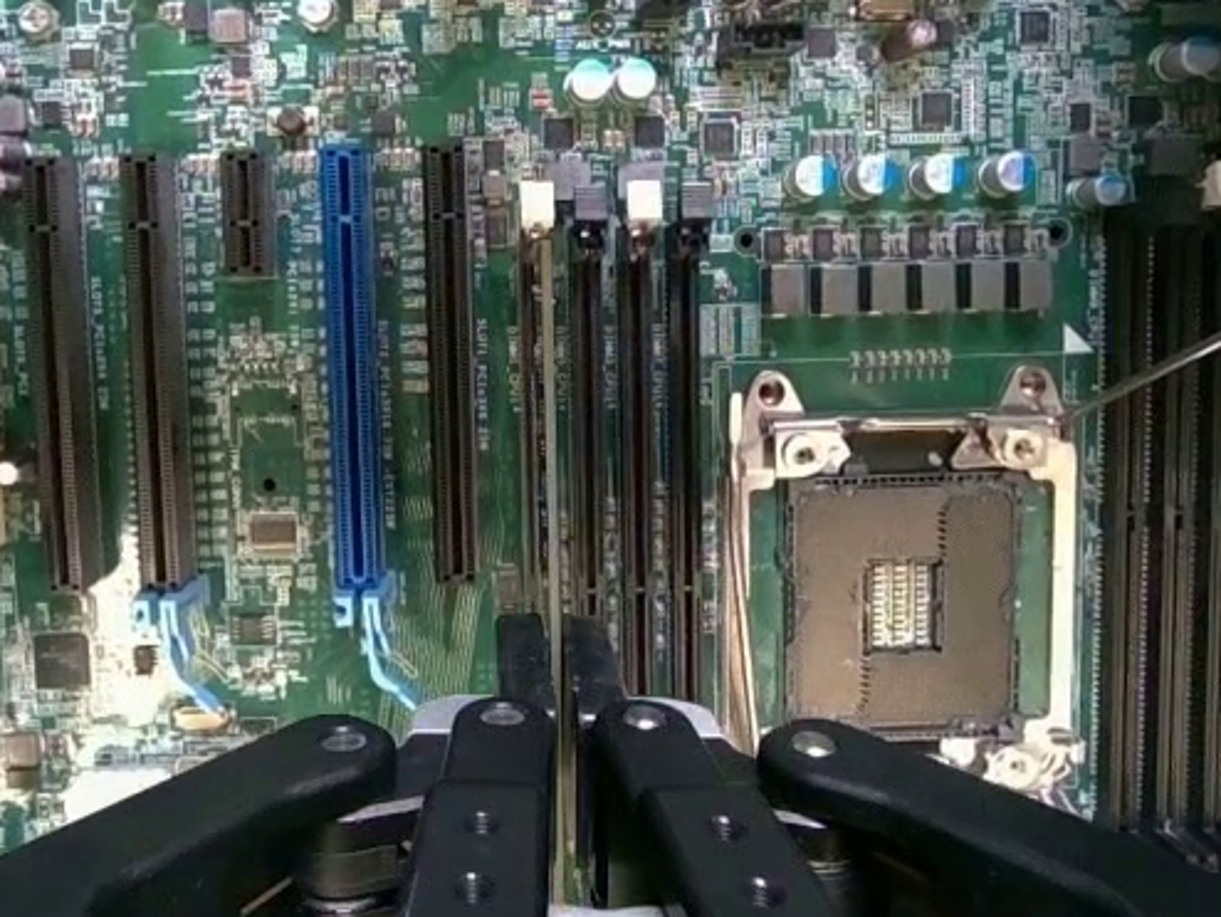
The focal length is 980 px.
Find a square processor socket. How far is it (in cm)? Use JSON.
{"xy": [893, 606], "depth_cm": 20.8}
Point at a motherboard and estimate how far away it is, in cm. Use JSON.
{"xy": [278, 483], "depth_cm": 20.7}
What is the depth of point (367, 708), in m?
0.21
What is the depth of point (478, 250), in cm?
20.3
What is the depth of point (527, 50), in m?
0.20
